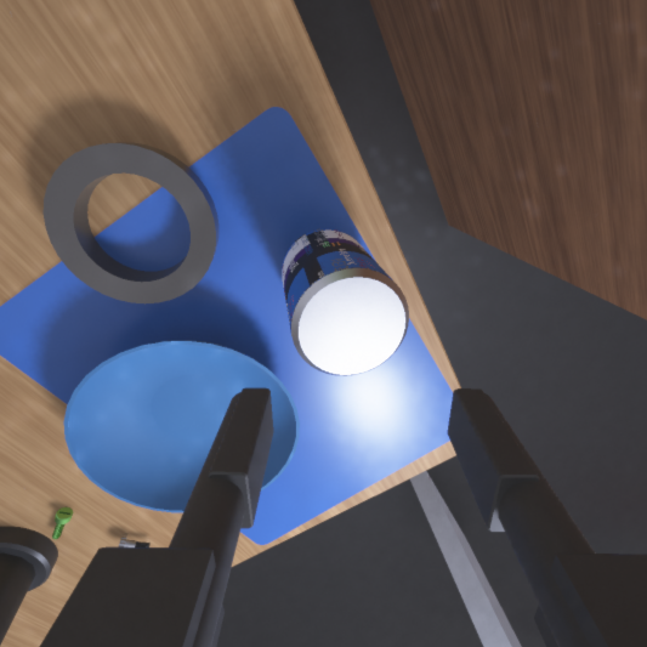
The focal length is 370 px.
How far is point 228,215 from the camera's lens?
0.289 metres

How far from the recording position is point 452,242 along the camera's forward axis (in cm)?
102.3

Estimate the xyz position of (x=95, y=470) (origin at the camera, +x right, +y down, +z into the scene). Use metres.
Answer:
(-0.203, 0.130, 0.334)

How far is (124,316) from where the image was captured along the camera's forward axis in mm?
313

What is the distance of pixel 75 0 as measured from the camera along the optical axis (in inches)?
8.71

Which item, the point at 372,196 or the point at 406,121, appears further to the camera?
the point at 406,121

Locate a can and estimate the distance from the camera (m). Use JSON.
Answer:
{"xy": [341, 304], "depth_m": 0.216}

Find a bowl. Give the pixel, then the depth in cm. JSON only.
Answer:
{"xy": [166, 419], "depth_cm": 36.2}

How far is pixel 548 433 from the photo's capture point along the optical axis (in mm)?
1448

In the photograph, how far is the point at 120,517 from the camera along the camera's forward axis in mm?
417

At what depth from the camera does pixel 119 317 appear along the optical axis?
1.026 ft

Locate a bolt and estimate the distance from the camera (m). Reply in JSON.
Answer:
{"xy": [131, 543], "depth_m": 0.423}

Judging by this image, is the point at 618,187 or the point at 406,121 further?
the point at 406,121

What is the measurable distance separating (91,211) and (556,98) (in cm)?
51.2

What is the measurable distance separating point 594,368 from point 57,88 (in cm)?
160.3

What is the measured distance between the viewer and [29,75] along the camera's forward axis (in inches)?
9.20

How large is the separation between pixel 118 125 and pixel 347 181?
0.165m

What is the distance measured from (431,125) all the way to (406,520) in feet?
4.784

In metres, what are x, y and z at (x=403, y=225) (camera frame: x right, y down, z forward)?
(0.212, -0.261, 0.980)

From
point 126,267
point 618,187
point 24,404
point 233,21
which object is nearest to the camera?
point 233,21
